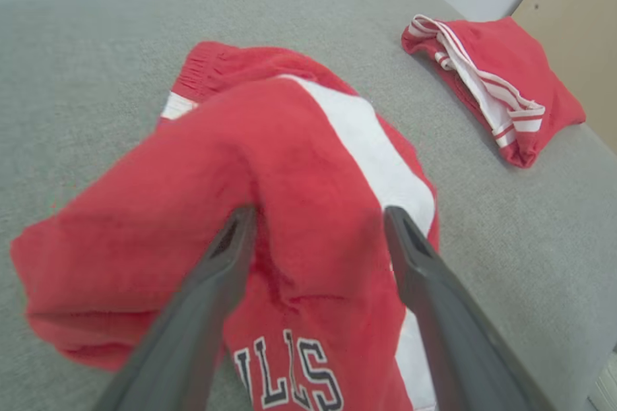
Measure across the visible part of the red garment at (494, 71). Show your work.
Actual size ≈ 14.5 cm
Opposite edges: (448, 21), (553, 135)
Apparent size = √((553 - 448)² + (135 - 21)²) = 155 px
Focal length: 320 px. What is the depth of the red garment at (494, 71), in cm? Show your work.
Distance = focal length · actual size / apparent size = 320 · 14.5 / 155 = 29.9 cm
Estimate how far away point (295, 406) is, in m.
0.12
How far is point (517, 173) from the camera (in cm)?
29.3
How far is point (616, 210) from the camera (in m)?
0.34
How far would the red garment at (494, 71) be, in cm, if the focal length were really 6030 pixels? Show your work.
Distance = focal length · actual size / apparent size = 6030 · 14.5 / 155 = 564.1 cm
